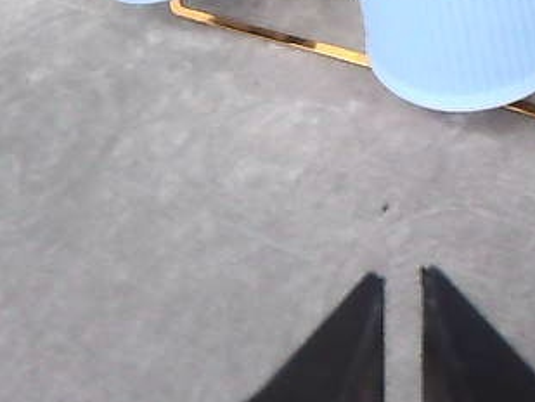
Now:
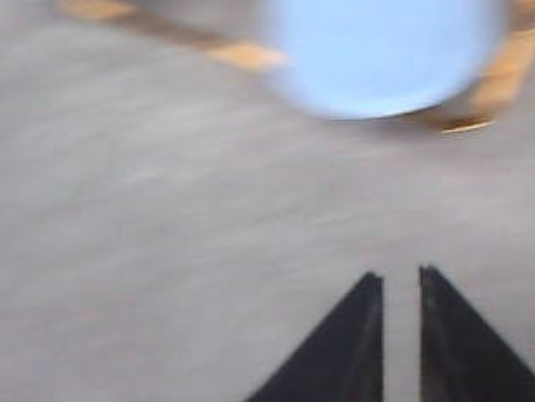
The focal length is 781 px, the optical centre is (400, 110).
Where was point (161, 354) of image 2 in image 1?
[270, 349]
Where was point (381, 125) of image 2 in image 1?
[476, 118]
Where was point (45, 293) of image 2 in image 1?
[158, 291]
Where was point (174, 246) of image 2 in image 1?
[276, 243]
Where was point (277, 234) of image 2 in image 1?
[377, 230]
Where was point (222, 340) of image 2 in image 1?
hidden
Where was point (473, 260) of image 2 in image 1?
out of view
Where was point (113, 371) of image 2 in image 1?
[225, 366]
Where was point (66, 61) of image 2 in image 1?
[165, 66]
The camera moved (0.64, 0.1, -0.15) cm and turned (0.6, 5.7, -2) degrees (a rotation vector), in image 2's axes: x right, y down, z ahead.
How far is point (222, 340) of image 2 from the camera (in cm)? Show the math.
Same point in image 1: hidden, so can't triangulate
Estimated depth ≈ 27.6 cm
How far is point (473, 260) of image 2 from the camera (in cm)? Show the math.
Same point in image 1: out of view, so can't triangulate
Estimated depth ≈ 28.5 cm
